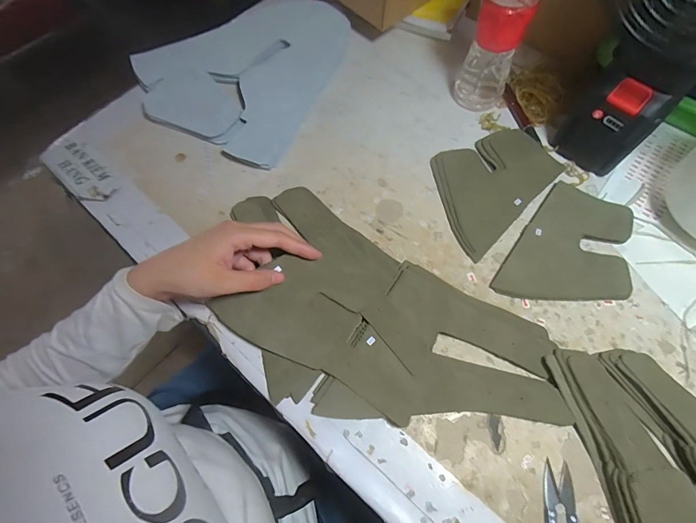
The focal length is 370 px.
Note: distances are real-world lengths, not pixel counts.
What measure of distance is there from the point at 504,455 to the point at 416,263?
7.36 inches

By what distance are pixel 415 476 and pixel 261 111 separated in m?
0.430

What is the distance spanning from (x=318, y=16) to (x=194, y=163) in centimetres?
27.7

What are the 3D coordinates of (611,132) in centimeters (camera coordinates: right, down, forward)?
(26.7, -13.1, 37.1)

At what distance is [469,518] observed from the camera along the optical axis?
290 millimetres

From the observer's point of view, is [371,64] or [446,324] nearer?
[446,324]

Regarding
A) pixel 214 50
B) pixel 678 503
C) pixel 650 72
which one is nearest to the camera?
pixel 678 503

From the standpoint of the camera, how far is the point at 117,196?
17.06 inches

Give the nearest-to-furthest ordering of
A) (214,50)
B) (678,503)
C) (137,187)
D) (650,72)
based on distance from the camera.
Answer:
(678,503)
(650,72)
(137,187)
(214,50)

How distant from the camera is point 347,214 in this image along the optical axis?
0.410 metres

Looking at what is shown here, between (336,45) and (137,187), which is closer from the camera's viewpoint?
(137,187)

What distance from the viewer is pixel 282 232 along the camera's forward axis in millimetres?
342

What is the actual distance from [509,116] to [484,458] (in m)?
0.393

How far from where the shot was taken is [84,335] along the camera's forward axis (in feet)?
1.046

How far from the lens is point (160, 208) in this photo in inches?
16.63

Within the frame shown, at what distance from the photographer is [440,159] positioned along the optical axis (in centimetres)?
42.8

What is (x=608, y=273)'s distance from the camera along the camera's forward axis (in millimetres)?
363

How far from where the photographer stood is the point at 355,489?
0.998 ft

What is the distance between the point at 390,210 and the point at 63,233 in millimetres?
1783

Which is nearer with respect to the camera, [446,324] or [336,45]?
[446,324]

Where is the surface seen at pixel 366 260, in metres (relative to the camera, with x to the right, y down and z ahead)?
(0.019, -0.001, 0.371)

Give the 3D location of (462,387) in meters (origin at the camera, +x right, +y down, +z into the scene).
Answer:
(0.101, 0.111, 0.323)

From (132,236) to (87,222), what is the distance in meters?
1.510
